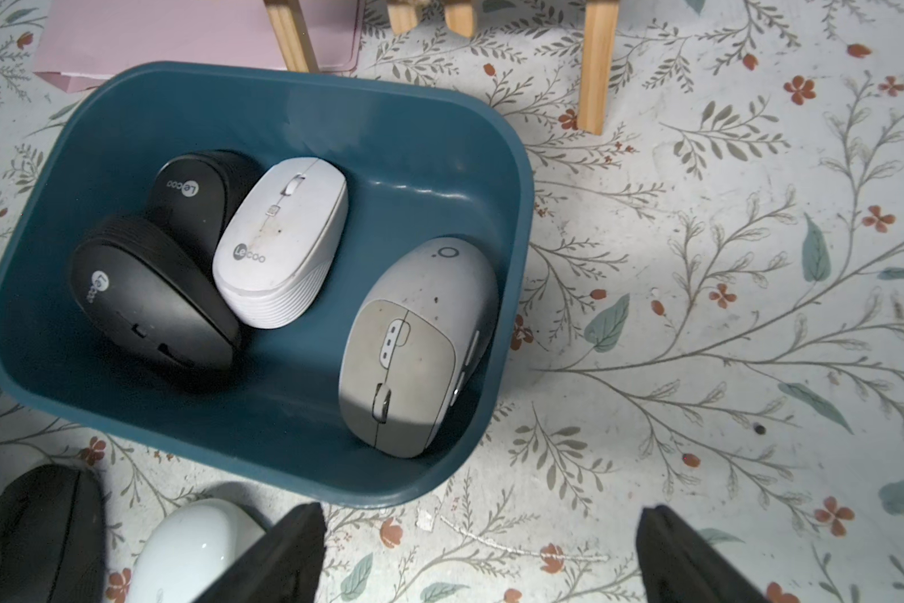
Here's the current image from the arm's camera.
Prompt: How wide does the hand have to open to take the ribbed white mouse at pixel [281, 238]?
Response: 0.062 m wide.

Prompt: Report the longest visible dimension of the ribbed white mouse at pixel [281, 238].
Response: About 0.096 m, I think.

Prompt: Please report the distance between the lens and the ribbed white mouse at pixel [281, 238].
Response: Approximately 0.205 m.

Prompt: Estimate the distance from the camera to the grey mouse at pixel [411, 352].
Response: Around 0.171 m.

